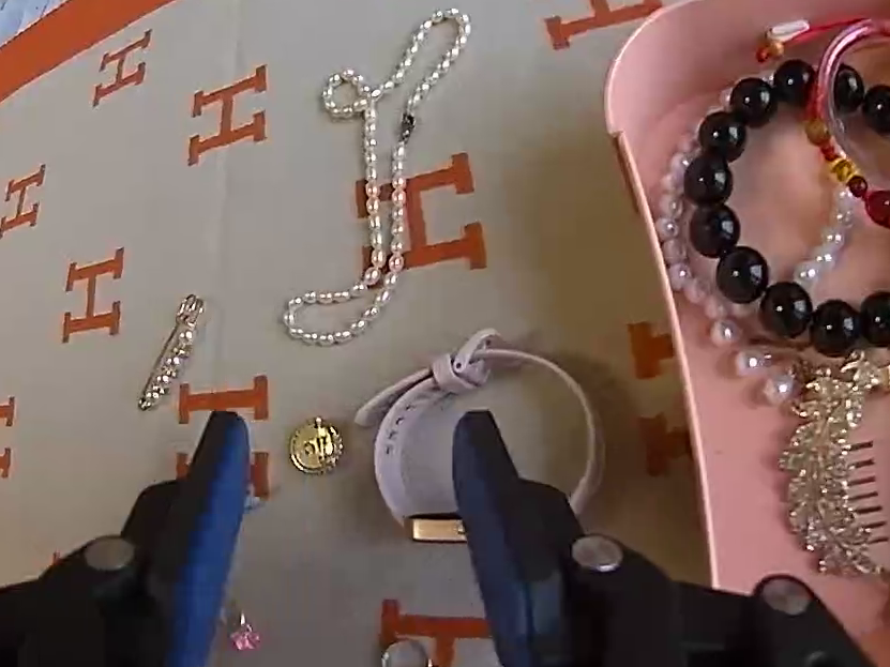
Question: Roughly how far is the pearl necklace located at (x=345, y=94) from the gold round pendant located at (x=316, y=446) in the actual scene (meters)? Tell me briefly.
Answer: Around 0.143 m, point to point.

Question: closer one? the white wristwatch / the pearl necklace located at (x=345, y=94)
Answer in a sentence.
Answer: That's the white wristwatch.

